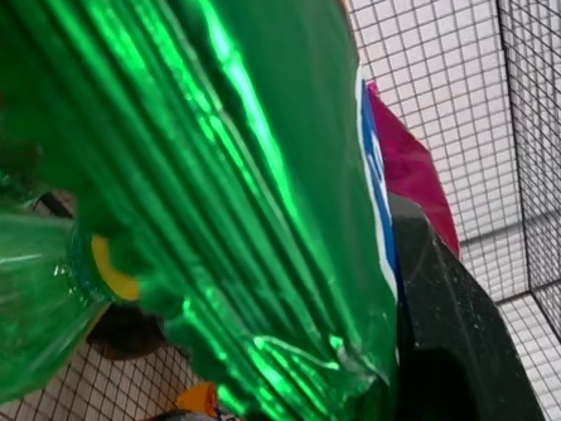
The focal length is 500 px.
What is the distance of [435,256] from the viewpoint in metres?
0.073

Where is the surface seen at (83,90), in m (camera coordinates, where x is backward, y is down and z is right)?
(-0.051, -0.012, -0.020)

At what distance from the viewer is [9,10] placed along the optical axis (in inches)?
1.87

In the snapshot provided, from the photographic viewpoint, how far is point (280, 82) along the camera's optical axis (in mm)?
57

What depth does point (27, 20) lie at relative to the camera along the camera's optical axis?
48mm

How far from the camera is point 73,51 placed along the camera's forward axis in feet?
0.160

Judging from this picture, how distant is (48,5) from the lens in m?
0.047

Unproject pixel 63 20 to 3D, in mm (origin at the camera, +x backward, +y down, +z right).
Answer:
(-47, -18, -20)

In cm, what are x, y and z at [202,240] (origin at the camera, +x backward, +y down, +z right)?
(-6.1, 0.3, -0.9)

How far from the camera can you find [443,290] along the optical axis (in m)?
0.068

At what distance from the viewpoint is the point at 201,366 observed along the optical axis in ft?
0.224

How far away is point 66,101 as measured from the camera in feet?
0.171
